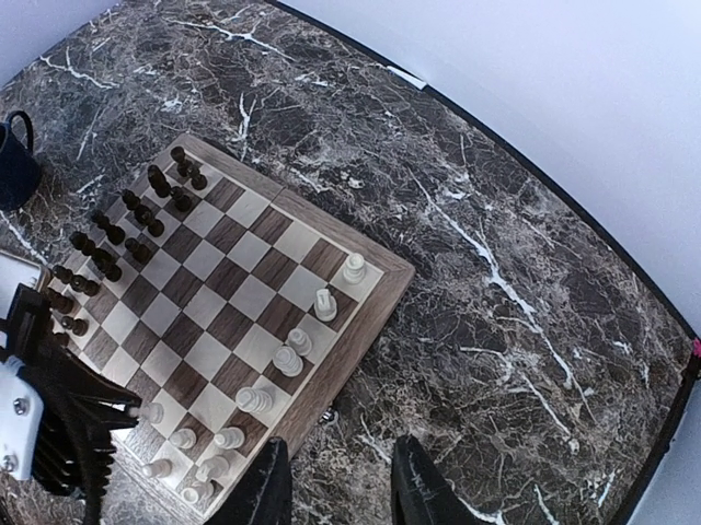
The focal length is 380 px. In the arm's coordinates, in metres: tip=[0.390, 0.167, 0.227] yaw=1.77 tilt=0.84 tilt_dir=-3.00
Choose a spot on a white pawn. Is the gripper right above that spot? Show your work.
White pawn: pixel (324, 305)
Spot straight below the gripper: (327, 426)
Gap right in the picture ≈ -0.003 m
Gap up in the picture ≈ 0.092 m
Picture right, in the arm's axes = (cos(yaw), sin(yaw)) = (cos(1.77), sin(1.77)) = (-0.198, 0.980)
Picture up, in the arm's axes = (-sin(yaw), cos(yaw)) = (-0.980, -0.198)
Move = gap right * picture right + gap up * picture up = -0.003 * (-0.198, 0.980) + 0.092 * (-0.980, -0.198) = (-0.090, -0.021) m
Target = tip + move = (0.390, 0.167) + (-0.090, -0.021) = (0.300, 0.146) m
Length of the move = sqrt((-0.090)^2 + (-0.021)^2) = 0.092 m
Lined up (within 0.02 m)? 0.092 >= 0.02, so no
